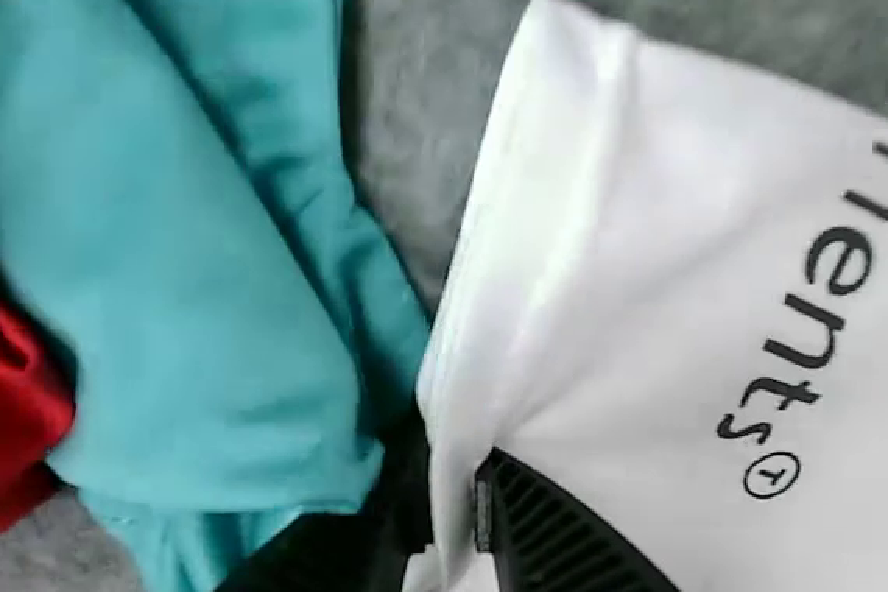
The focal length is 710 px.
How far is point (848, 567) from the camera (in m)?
0.15
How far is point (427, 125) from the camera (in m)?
0.13
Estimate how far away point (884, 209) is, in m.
0.13
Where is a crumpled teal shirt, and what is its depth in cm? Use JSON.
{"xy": [189, 260], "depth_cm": 10.5}
